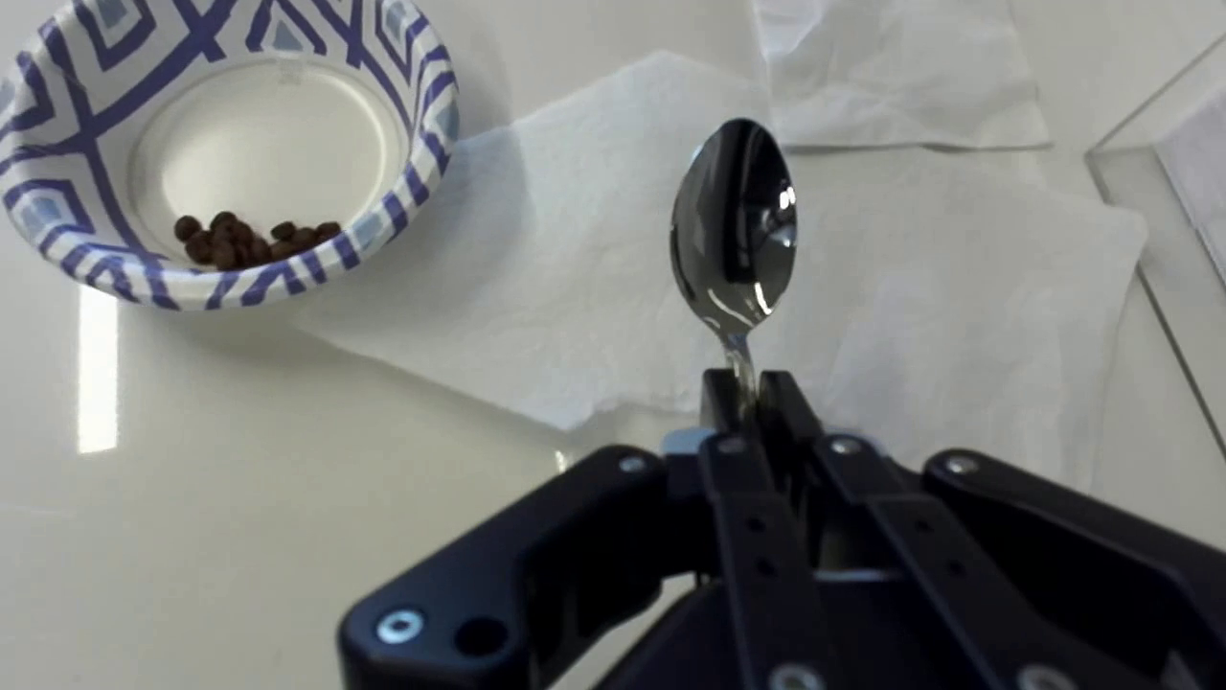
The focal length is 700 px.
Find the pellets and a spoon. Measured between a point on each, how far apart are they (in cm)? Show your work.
Pellets: at (224, 240), depth ~ 25.4 cm
Spoon: at (734, 224), depth ~ 17.6 cm
Offset in the image plane ~ 17.1 cm
Depth offset = 25.4 - 17.6 = 7.8 cm
Straight-line distance = sqrt(offset in the image plane**2 + depth offset**2) = sqrt(17.1**2 + 7.8**2) = 18.8 cm
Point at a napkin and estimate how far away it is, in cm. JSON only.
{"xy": [575, 268], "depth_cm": 26.8}
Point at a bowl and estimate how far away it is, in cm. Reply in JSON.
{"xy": [268, 144], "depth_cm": 27.4}
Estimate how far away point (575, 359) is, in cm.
25.5
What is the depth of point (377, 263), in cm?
26.1
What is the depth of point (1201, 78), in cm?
27.7
